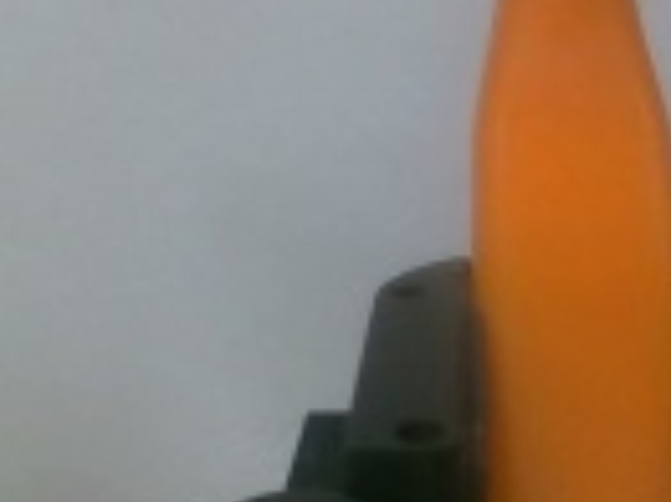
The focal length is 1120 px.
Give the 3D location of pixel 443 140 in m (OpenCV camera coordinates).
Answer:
(0.023, -0.023, 0.233)

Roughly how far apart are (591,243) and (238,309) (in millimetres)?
116

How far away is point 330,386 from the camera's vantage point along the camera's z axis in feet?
0.654

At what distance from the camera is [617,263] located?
4.09 inches

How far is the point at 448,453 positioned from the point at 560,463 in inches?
0.61

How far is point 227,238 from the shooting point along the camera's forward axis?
0.738ft

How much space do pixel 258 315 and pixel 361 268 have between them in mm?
21

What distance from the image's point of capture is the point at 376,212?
22.4 cm

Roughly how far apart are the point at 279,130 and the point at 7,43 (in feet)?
0.245

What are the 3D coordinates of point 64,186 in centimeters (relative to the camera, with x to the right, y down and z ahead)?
(-5.5, -1.3, 24.1)

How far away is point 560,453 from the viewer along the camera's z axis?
0.088m

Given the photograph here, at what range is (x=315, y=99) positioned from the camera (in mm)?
247

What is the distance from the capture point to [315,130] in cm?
24.1

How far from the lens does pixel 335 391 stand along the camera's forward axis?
7.82 inches

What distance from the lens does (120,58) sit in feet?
0.867

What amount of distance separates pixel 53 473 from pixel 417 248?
7.7 cm

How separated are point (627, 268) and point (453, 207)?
11.9 cm

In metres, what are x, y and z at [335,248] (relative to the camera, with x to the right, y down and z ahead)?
(0.001, 0.000, 0.220)
